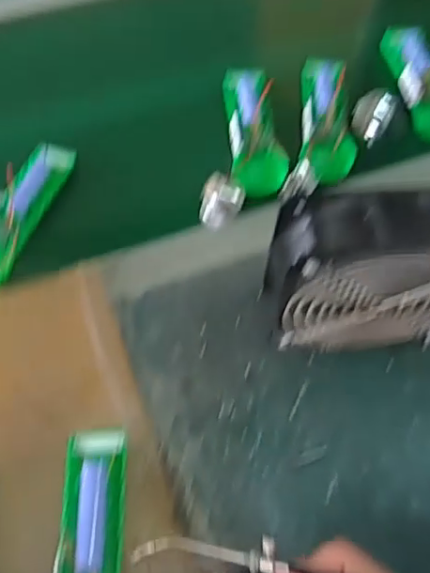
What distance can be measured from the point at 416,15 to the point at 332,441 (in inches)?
29.97

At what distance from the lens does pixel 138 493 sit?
15.74 inches

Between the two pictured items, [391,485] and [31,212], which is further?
[31,212]

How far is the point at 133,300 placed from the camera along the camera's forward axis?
478mm

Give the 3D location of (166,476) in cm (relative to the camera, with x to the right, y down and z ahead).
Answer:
(-3.6, 13.9, 40.9)

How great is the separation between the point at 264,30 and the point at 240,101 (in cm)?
73.8

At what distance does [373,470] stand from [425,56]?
423 millimetres

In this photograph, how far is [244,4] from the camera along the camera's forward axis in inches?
47.02

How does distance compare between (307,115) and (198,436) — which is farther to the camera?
(307,115)

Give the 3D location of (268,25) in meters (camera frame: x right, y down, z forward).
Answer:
(0.117, -0.573, 1.186)

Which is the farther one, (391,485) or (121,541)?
(391,485)

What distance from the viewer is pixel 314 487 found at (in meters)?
0.415

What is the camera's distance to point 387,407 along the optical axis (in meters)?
0.445

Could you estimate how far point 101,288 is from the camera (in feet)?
1.565

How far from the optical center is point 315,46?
1.142 metres

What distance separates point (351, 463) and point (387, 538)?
0.175ft

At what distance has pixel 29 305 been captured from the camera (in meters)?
0.470

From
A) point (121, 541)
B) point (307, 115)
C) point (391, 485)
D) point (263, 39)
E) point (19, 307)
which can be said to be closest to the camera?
point (121, 541)

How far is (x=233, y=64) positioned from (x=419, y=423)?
1.051 metres

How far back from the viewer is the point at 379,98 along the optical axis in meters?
0.570

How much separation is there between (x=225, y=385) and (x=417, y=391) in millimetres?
153

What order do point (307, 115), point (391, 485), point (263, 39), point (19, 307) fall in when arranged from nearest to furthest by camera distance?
point (391, 485), point (19, 307), point (307, 115), point (263, 39)

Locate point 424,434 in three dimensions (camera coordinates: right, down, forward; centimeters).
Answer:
(16.1, 11.3, 43.6)
